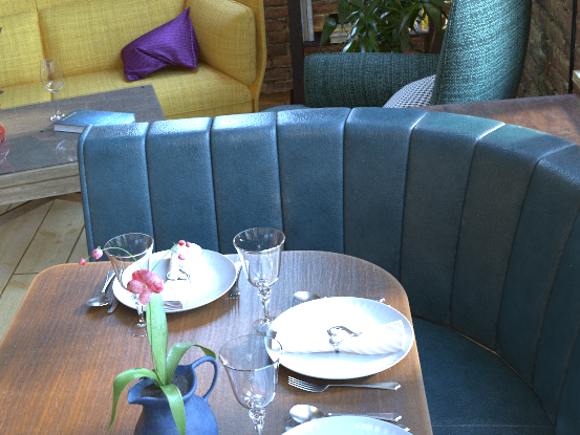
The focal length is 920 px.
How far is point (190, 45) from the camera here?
4.36 m

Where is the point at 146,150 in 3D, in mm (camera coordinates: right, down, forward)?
(-374, -175, 2378)

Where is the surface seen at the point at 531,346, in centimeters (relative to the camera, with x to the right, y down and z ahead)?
(51, 28, 207)

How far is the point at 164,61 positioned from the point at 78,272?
2.38 m

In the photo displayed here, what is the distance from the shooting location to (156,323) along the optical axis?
1408 mm

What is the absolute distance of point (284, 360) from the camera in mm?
1694

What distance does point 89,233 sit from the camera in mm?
2424

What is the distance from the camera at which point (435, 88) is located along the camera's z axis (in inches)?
101

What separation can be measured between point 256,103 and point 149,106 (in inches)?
31.3

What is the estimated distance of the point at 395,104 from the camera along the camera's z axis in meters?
2.88

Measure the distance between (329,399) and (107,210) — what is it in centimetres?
103

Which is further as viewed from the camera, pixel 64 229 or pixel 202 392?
pixel 64 229

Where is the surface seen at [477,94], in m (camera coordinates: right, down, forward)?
(0.50, -0.33, 2.55)

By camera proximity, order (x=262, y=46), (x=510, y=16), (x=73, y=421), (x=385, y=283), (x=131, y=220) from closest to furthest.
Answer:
(x=73, y=421)
(x=385, y=283)
(x=131, y=220)
(x=510, y=16)
(x=262, y=46)

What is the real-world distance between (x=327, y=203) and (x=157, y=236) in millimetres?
452

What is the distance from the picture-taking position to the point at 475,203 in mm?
2183

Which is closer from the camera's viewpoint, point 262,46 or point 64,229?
point 64,229

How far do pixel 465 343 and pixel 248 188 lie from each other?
25.6 inches

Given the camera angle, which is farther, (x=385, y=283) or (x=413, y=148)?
(x=413, y=148)

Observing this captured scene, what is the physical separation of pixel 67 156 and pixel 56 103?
2.10ft

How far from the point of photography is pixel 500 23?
2.55 meters

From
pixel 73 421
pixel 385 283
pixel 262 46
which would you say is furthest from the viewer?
pixel 262 46

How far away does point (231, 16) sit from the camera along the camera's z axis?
4.11m
